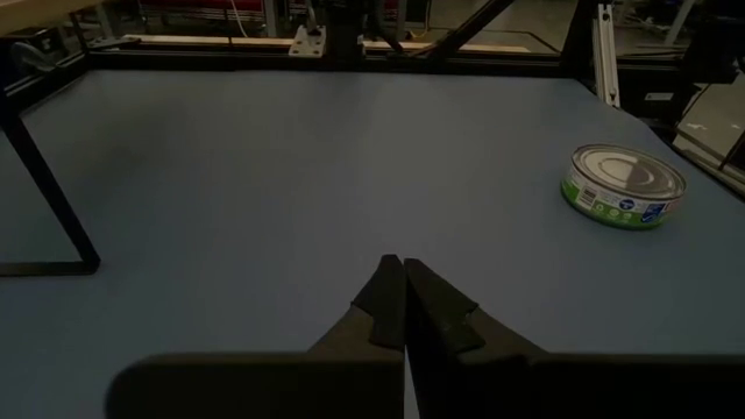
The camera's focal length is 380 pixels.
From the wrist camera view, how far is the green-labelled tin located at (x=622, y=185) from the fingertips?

0.260 metres

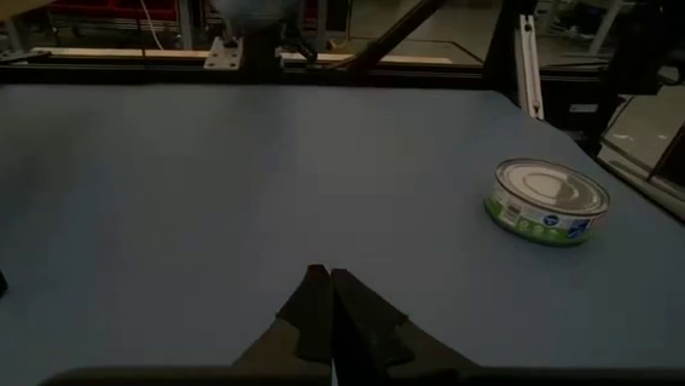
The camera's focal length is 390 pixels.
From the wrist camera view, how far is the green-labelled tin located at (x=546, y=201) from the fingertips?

0.260 metres

